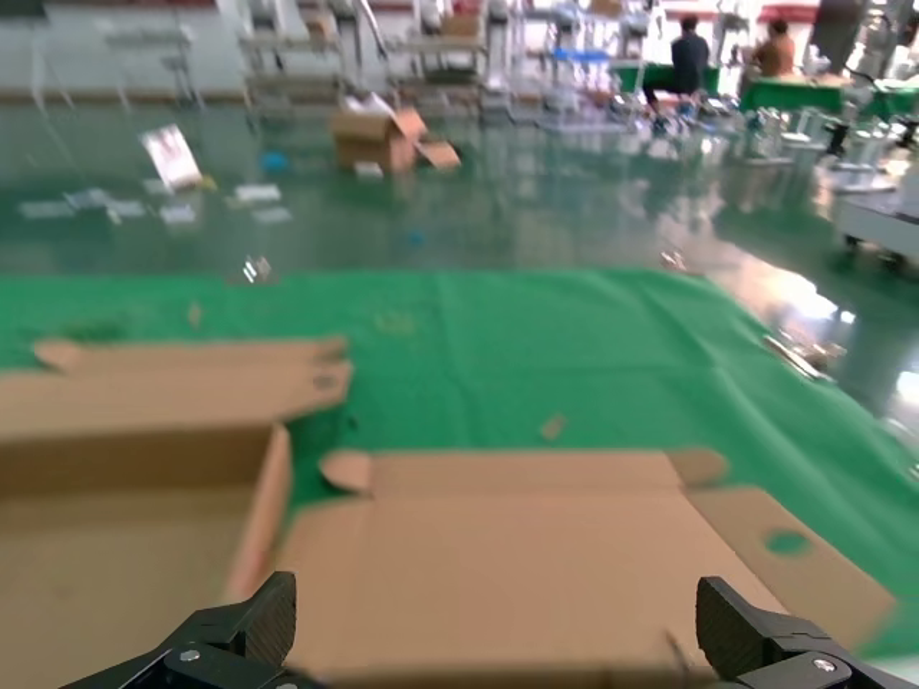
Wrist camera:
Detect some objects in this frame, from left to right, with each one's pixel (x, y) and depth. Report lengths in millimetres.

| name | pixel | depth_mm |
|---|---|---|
| open cardboard box | [144, 488] | 409 |
| white paper sheet | [244, 193] | 3608 |
| blue plastic object | [270, 161] | 4315 |
| brown cardboard box | [320, 26] | 5249 |
| brown cardboard box | [385, 141] | 3944 |
| brown cardboard box | [455, 25] | 5396 |
| blue plastic object | [563, 55] | 5355 |
| brown cardboard box | [583, 569] | 318 |
| white machine base | [790, 139] | 4920 |
| white machine base | [879, 221] | 2968 |

